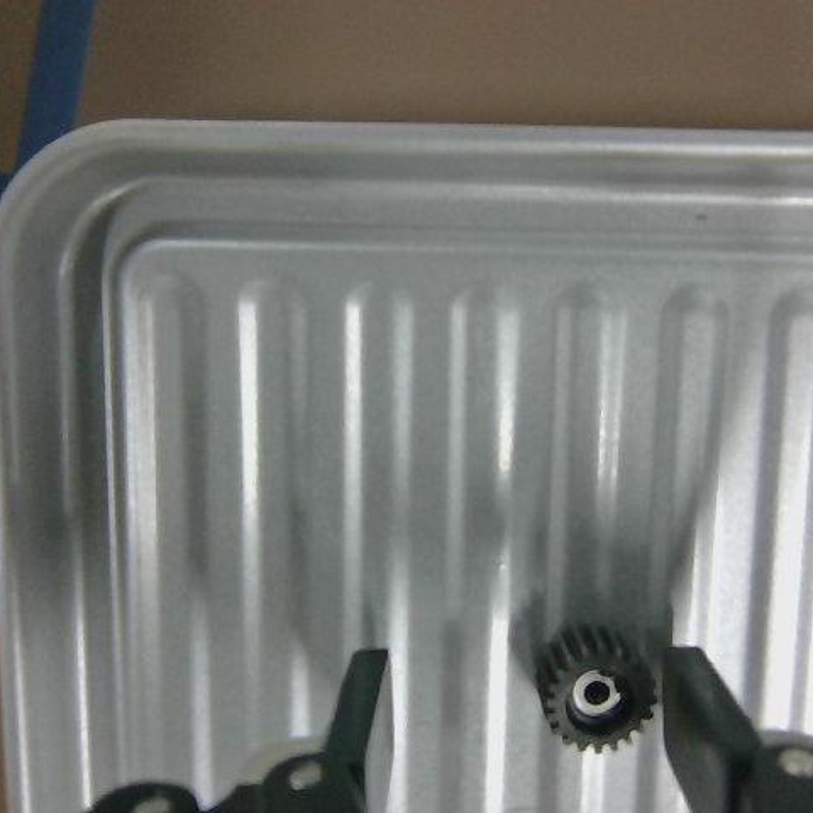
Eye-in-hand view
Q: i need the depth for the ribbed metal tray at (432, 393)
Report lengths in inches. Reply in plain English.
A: From the lens, the ribbed metal tray at (432, 393) is about 6 inches away.
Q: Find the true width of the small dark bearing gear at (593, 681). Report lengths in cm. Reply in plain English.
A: The estimated width of the small dark bearing gear at (593, 681) is 2 centimeters.
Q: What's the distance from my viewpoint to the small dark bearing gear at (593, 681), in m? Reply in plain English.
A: The small dark bearing gear at (593, 681) has a depth from the camera of 0.15 meters.
